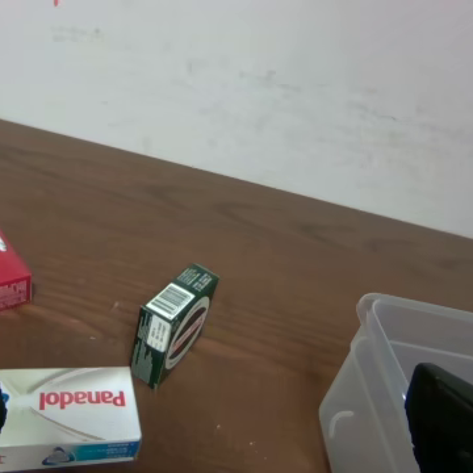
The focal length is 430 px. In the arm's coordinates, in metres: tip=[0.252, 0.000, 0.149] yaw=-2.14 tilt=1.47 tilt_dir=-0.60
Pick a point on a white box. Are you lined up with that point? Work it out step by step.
White box: pixel (70, 427)
Going straight down, the gripper lands: below the picture
Error right in the picture ≈ -0.029 m
Error up in the picture ≈ 0.074 m
Picture right, in the arm's axes = (cos(yaw), sin(yaw)) = (cos(-2.14), sin(-2.14)) = (-0.539, -0.842)
Picture up, in the arm's axes = (-sin(yaw), cos(yaw)) = (0.842, -0.539)
Move = error right · picture right + error up · picture up = -0.029 · (-0.539, -0.842) + 0.074 · (0.842, -0.539) = (0.078, -0.015) m
Target = tip + move = (0.252, 0.000) + (0.078, -0.015) = (0.330, -0.015) m
Length of the move = √(0.078² + (-0.015)²) = 0.079 m
Lined up (within 0.02 m)? 0.079 ≥ 0.02, so no
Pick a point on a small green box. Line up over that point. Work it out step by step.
Small green box: pixel (172, 315)
Going straight down, the gripper lands: below the picture
Error right in the picture ≈ 0.014 m
Error up in the picture ≈ 0.132 m
Picture right, in the arm's axes = (cos(yaw), sin(yaw)) = (cos(-2.14), sin(-2.14)) = (-0.539, -0.842)
Picture up, in the arm's axes = (-sin(yaw), cos(yaw)) = (0.842, -0.539)
Move = error right · picture right + error up · picture up = 0.014 · (-0.539, -0.842) + 0.132 · (0.842, -0.539) = (0.104, -0.083) m
Target = tip + move = (0.252, 0.000) + (0.104, -0.083) = (0.356, -0.083) m
Length of the move = √(0.104² + (-0.083)²) = 0.133 m
Lined up before moving (within 0.02 m)? 0.133 ≥ 0.02, so no
